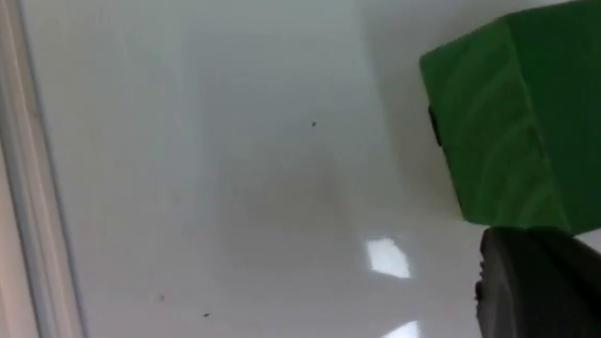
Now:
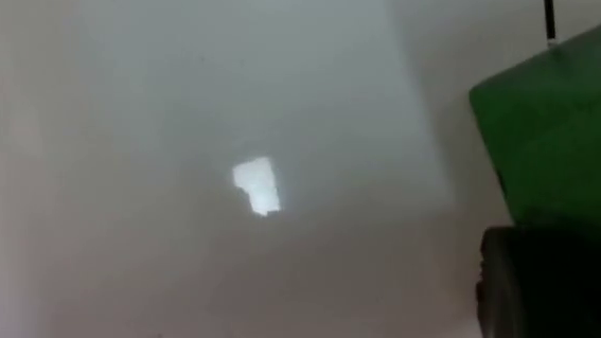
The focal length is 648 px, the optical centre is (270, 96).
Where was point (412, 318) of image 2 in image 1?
out of view
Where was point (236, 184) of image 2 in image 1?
out of view
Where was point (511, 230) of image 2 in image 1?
on the gripper
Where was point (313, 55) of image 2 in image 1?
out of view
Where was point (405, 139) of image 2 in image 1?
out of view
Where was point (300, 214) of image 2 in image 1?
out of view
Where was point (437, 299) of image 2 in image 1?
out of view
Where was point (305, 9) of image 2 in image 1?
out of view
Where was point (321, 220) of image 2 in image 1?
out of view
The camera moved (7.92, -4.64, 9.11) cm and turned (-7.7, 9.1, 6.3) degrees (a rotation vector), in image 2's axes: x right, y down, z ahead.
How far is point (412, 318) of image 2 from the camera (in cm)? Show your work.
Match in image 1: out of view, so can't triangulate
Depth by eye ≈ 13.1 cm
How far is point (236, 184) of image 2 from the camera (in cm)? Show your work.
Match in image 1: out of view, so can't triangulate
Depth by eye ≈ 12.2 cm
